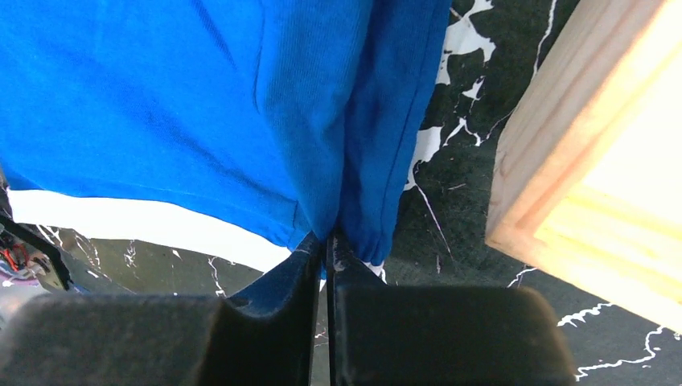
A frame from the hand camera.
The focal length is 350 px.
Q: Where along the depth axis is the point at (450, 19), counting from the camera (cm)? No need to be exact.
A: It's roughly 9 cm from the lens.
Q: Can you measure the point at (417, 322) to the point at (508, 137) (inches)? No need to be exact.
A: Around 3 in.
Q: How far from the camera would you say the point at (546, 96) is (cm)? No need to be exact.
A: Close to 7 cm.
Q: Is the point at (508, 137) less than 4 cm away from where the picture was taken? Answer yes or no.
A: no
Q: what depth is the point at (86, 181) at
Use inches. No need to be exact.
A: Looks like 7 in.
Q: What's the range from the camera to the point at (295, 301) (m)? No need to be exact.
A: Maybe 0.09 m.
